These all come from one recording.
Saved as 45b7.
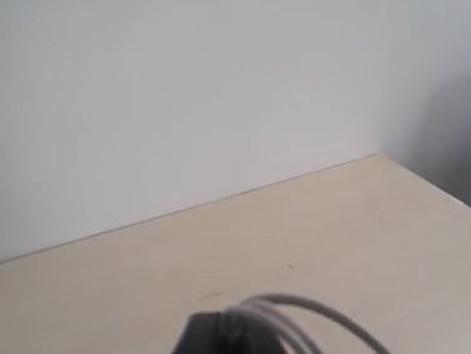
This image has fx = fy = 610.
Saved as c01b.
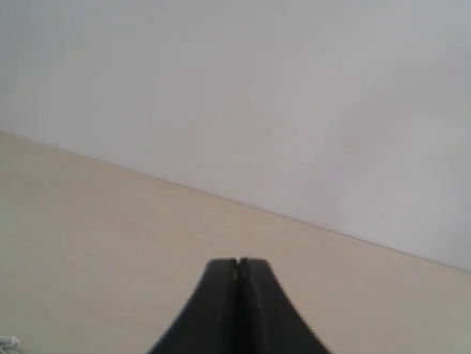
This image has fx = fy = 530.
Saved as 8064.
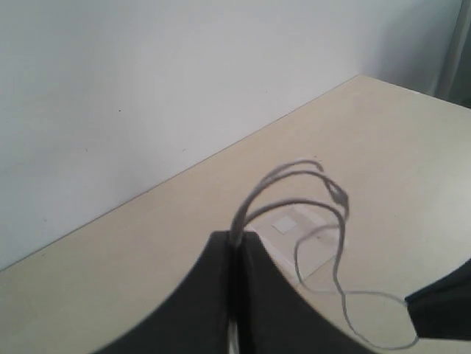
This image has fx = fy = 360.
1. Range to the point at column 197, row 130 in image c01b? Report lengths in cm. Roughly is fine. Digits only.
66
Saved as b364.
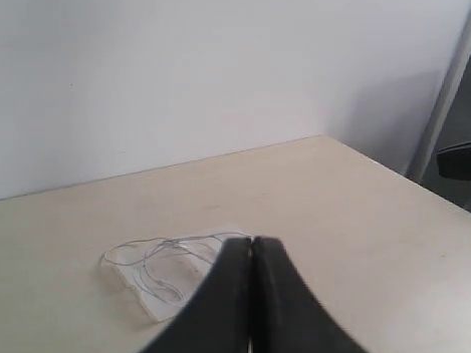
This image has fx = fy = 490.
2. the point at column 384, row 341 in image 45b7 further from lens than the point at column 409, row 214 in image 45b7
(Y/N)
N
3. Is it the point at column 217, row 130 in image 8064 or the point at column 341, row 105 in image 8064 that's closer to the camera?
point at column 217, row 130 in image 8064
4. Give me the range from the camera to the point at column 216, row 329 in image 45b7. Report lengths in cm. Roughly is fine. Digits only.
11
